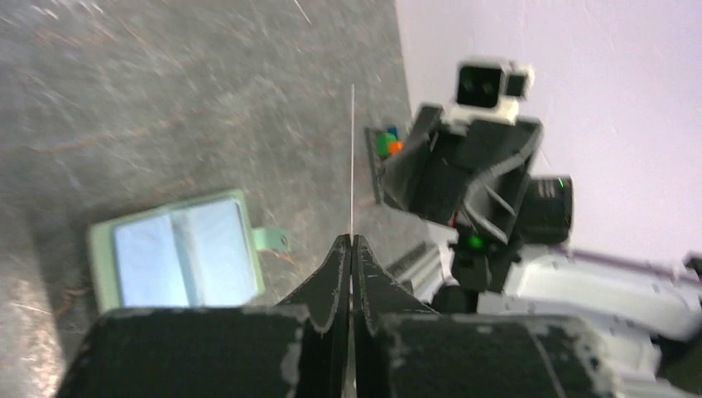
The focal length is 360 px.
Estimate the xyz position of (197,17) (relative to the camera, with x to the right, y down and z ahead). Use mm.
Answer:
(-143, -164, 319)

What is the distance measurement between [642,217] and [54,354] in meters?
0.814

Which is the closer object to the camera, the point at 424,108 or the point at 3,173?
the point at 3,173

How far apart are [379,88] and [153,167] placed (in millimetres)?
458

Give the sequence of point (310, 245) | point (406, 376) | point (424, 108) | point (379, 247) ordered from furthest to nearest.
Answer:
point (379, 247) > point (310, 245) > point (424, 108) > point (406, 376)

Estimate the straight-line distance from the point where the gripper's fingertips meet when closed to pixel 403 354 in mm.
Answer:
118

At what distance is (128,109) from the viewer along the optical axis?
0.259 meters

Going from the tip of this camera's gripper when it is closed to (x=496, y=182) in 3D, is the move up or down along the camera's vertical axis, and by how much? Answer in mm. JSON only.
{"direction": "up", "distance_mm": 33}

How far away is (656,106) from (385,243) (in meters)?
0.514

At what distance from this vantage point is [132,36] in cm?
26.7

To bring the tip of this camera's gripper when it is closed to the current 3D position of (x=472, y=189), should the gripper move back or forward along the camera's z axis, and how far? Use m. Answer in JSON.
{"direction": "forward", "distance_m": 0.074}

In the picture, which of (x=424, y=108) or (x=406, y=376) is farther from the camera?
(x=424, y=108)

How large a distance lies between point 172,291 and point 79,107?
13.7 cm

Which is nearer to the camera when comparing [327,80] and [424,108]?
[424,108]

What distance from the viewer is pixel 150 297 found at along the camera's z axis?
0.765 ft

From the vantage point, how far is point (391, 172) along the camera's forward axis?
25.9 cm

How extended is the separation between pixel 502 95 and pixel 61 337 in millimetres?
369

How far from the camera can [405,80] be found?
30.11 inches

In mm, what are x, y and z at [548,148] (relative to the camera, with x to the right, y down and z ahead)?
(370, -100, 689)

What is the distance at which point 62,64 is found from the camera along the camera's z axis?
8.93 inches

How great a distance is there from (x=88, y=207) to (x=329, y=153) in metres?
0.294

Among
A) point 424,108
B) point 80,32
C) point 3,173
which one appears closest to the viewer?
point 3,173

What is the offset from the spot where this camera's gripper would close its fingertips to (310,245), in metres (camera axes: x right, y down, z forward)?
(-0.054, 0.034, 0.277)

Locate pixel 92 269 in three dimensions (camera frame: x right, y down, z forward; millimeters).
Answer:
(-171, 44, 229)

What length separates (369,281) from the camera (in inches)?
3.76

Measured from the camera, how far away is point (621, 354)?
40.1cm

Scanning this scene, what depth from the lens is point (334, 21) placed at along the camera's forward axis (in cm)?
53.1
